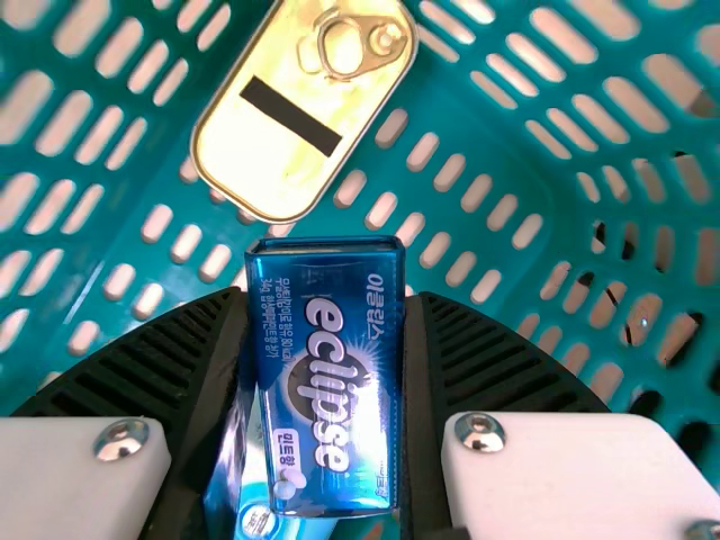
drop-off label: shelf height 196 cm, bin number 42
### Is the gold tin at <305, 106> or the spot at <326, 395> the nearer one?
spot at <326, 395>

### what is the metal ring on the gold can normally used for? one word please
opening

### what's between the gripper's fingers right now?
a blue eclipse pack

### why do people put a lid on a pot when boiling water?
it traps heat so the water boils faster.

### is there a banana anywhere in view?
no

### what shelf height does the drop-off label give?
the shelf height is 196 cm.

